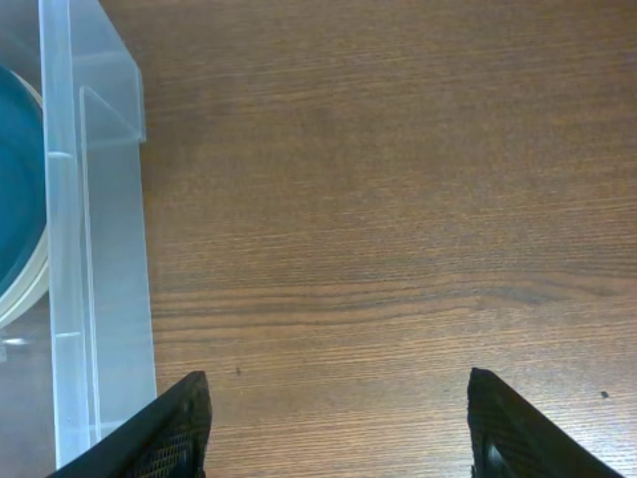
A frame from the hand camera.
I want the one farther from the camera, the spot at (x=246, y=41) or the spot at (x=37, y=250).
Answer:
the spot at (x=246, y=41)
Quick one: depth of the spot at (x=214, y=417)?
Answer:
12.0 inches
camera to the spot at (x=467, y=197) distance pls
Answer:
12.8 inches
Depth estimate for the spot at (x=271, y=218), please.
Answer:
12.9 inches
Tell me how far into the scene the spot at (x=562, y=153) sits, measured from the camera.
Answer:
12.9 inches
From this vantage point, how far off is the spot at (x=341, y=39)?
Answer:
13.8 inches
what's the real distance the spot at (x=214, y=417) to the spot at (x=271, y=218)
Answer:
5.8 inches
